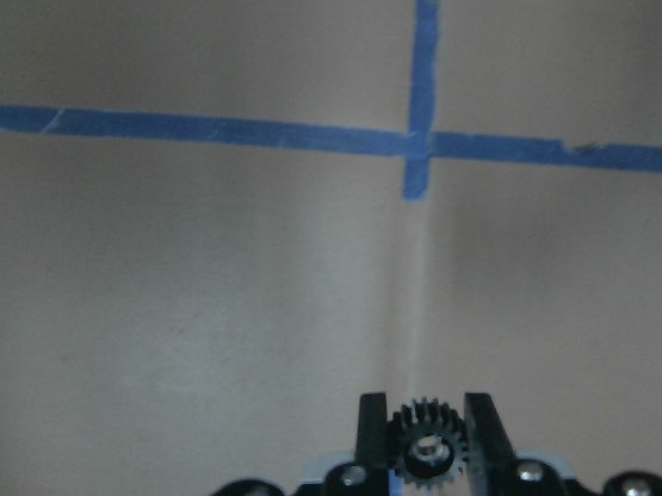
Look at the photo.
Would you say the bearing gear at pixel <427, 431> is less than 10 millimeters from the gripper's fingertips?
no
